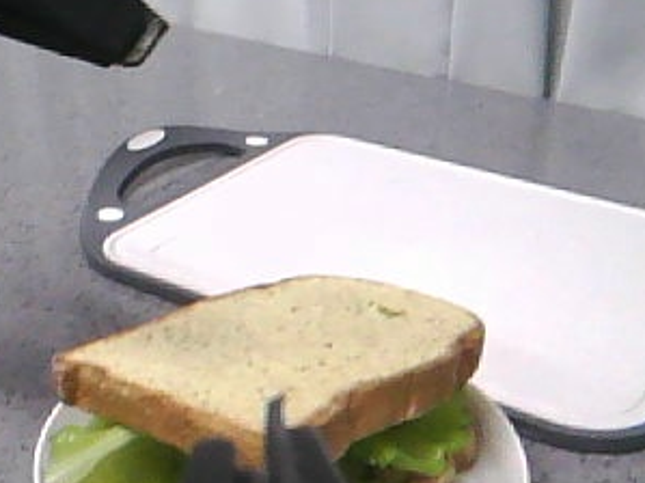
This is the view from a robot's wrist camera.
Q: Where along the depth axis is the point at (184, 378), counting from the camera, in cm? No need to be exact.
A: about 36 cm
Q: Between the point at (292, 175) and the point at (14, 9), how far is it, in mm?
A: about 328 mm
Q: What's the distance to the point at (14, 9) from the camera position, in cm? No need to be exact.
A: about 36 cm
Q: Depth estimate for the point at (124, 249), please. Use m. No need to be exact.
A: about 0.57 m
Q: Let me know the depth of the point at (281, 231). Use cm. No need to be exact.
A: about 60 cm
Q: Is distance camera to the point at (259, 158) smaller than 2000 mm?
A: yep
